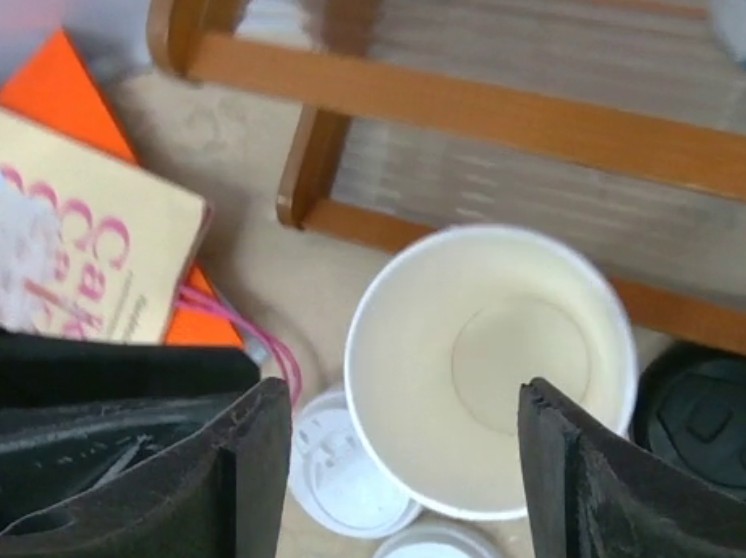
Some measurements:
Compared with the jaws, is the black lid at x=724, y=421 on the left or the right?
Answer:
right
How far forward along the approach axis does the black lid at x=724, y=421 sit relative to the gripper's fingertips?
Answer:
about 9.4 centimeters
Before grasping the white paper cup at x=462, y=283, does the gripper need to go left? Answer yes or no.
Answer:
no
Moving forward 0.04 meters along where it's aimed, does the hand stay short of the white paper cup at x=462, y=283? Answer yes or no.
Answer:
yes
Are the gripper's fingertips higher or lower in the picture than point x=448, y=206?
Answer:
lower
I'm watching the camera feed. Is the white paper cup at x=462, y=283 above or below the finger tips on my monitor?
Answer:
above
